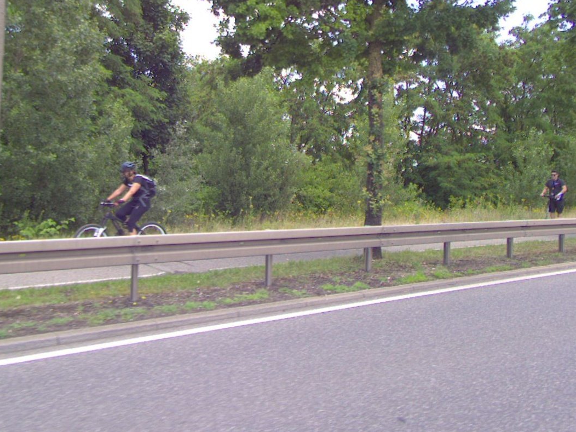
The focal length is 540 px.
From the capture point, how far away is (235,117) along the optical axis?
58.0ft

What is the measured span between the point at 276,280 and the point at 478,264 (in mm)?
3803

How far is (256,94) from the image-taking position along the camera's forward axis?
17063mm

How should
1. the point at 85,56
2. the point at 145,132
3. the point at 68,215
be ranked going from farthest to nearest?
1. the point at 145,132
2. the point at 68,215
3. the point at 85,56

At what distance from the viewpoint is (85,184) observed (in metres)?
11.7

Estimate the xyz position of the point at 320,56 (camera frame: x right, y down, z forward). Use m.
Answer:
(0.61, -2.95, 10.43)

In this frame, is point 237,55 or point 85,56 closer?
point 237,55

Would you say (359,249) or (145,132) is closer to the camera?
(359,249)

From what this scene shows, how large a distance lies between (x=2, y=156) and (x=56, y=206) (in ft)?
8.39

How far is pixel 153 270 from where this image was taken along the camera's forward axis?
26.7 ft

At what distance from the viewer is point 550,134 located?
115ft

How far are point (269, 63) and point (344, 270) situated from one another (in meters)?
4.15

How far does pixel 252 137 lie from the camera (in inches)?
685

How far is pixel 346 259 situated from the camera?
30.5 ft

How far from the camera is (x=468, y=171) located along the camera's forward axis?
33298 millimetres

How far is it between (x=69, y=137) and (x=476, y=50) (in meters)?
8.67

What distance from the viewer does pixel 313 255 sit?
384 inches

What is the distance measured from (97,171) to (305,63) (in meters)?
6.80

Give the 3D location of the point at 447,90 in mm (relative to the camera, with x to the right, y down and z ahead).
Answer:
(10398, -8092, 37431)

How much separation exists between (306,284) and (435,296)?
64.8 inches

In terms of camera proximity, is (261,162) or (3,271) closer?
(3,271)

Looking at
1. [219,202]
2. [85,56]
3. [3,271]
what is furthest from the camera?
[219,202]

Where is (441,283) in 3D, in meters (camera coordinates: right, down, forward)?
(2.15, 0.92, 8.29)
